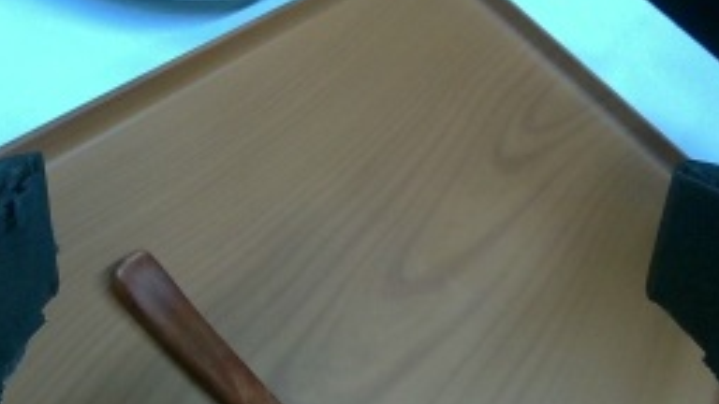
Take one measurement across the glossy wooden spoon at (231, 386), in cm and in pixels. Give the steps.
True size ~ 1.3 cm
Endpoints: (217, 400), (250, 370)
Size in the image = sqrt((250 - 217)**2 + (400 - 370)**2) = 45 px
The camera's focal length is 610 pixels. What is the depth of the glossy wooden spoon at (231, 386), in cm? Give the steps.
Distance from the camera = focal length * true size / size in the image = 610 * 1.3 / 45 = 17.6 cm
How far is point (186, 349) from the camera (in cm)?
18.3
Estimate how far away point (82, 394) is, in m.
0.169
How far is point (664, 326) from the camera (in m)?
0.275
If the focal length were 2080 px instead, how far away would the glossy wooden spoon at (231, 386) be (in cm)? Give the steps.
Distance from the camera = focal length * true size / size in the image = 2080 * 1.3 / 45 = 60.1 cm
